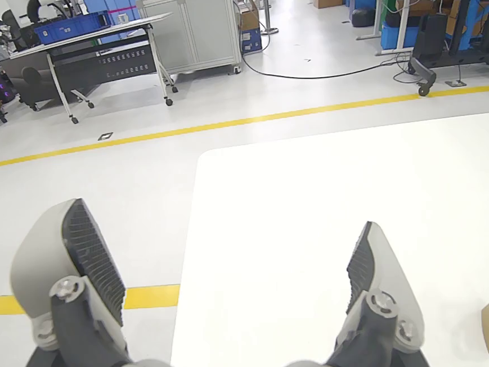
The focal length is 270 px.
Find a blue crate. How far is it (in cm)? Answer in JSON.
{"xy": [54, 31], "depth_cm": 220.1}
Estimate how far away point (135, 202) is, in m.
1.570
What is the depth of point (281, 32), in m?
3.938
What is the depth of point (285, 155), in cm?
48.0
